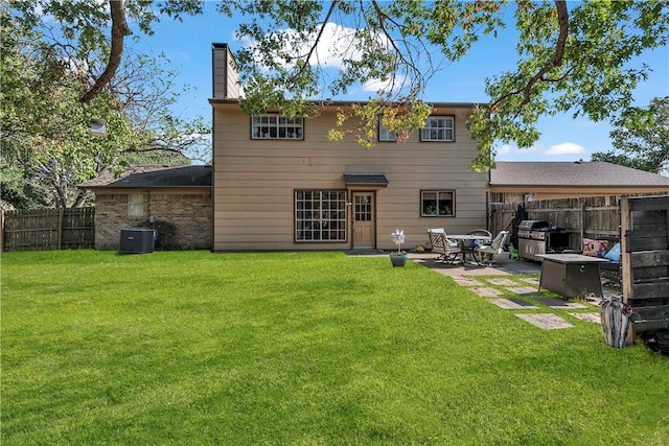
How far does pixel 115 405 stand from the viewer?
8.74 ft

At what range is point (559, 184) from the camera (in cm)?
1320

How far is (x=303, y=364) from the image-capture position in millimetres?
3320

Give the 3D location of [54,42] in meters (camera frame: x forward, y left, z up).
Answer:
(5.66, 4.24, 2.74)

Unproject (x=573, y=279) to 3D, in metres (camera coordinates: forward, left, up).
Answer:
(5.49, -3.51, -0.83)

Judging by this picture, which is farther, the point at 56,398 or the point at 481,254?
the point at 481,254

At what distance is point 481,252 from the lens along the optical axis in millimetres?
9359

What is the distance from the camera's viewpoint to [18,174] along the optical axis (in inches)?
776

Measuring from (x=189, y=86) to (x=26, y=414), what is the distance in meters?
18.9

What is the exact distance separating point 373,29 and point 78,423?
22.2 feet

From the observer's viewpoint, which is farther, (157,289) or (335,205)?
(335,205)

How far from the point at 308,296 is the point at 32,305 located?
13.6 feet

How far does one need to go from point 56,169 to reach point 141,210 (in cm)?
799

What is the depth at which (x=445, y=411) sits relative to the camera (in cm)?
254

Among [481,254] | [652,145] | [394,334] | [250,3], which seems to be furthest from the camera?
[652,145]

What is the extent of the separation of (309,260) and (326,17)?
607 centimetres

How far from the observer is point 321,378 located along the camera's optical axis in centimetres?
303

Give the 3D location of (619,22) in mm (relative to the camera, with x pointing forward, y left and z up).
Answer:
(5738, -4382, 3088)

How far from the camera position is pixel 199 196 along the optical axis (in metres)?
13.5

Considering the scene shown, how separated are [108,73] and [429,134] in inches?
407

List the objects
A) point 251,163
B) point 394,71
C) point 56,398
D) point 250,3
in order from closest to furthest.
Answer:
point 56,398
point 250,3
point 394,71
point 251,163

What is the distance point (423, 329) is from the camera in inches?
166

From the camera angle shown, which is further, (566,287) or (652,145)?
(652,145)
